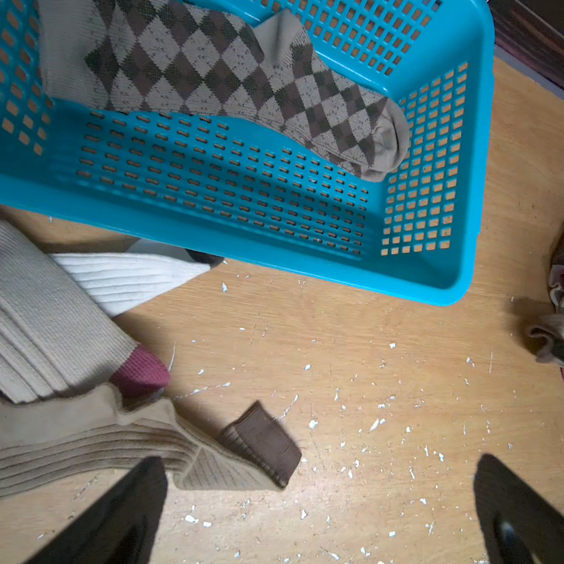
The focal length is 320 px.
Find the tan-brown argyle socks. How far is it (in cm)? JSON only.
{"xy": [229, 85], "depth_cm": 28.3}
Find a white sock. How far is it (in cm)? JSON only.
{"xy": [120, 276], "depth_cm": 24.3}
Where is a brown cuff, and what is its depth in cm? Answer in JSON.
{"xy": [265, 444], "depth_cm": 29.6}
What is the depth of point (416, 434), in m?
0.37
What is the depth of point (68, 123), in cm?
23.9
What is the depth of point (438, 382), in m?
0.39
